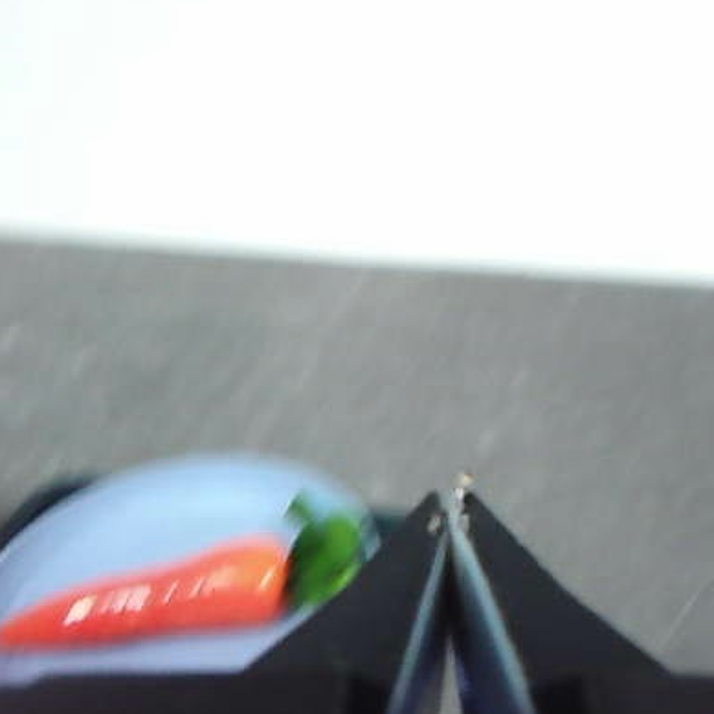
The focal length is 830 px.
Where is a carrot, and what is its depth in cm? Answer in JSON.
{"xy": [151, 593], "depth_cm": 40.1}
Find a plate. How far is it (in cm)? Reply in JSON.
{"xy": [123, 531], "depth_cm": 46.7}
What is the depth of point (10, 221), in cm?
86.0
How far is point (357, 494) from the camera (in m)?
0.522
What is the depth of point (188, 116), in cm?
78.0
